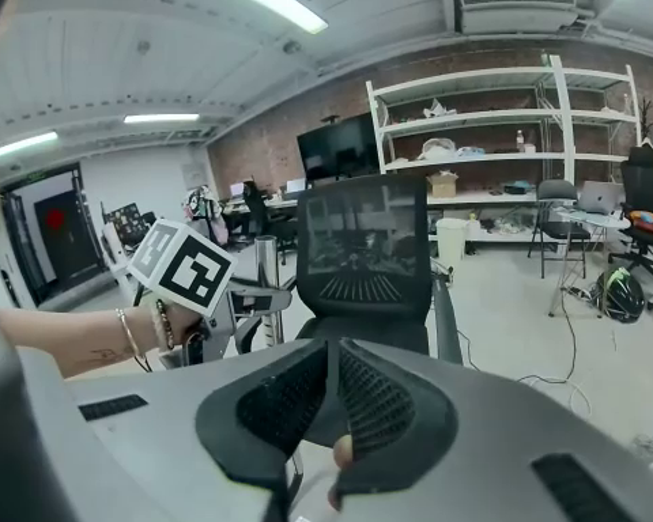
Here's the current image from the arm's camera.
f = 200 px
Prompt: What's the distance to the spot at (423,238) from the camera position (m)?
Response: 0.61 m or so.

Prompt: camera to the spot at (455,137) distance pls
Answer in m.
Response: 2.12 m or so.

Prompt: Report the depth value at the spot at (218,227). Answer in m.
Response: Looks like 2.36 m.

